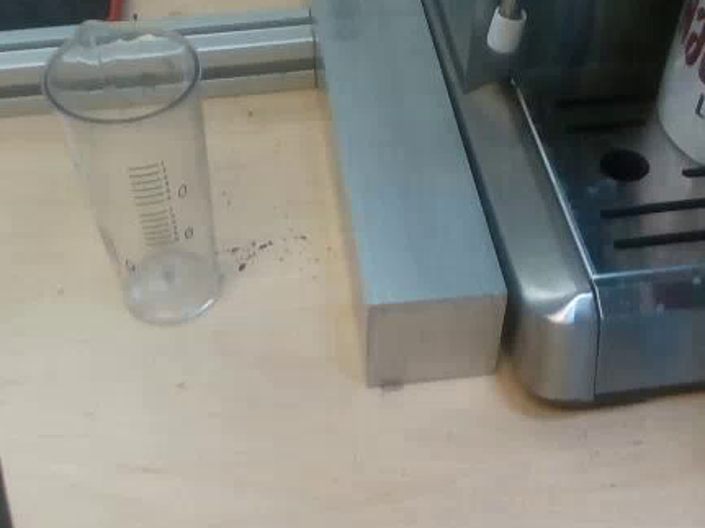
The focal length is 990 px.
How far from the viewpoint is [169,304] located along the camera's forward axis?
0.40m

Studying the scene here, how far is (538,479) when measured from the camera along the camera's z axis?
1.164 ft

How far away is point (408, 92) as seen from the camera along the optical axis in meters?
0.42

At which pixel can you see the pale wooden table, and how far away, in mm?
(211, 481), 355 mm

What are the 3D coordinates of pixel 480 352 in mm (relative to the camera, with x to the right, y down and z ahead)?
(48, 33, 374)

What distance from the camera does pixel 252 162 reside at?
18.38 inches

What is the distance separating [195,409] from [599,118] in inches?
7.72

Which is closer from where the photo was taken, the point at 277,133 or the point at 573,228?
the point at 573,228

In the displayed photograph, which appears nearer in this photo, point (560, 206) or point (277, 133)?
point (560, 206)

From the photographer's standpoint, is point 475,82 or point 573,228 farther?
point 475,82

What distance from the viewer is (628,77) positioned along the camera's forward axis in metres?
0.41

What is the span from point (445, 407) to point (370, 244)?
69mm

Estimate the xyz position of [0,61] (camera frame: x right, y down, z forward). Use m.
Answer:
(-0.168, -0.097, 0.475)

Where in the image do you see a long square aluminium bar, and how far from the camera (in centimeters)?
(399,187), 38.3 centimeters

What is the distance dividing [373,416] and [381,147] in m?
0.11

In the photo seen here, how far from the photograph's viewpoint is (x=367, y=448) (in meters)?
0.36

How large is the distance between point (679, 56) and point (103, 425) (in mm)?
254

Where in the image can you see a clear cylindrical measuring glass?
[138, 187]

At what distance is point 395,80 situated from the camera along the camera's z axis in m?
0.43

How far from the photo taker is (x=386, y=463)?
1.180ft

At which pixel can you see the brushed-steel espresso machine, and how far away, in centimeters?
(571, 301), 34.3 centimeters
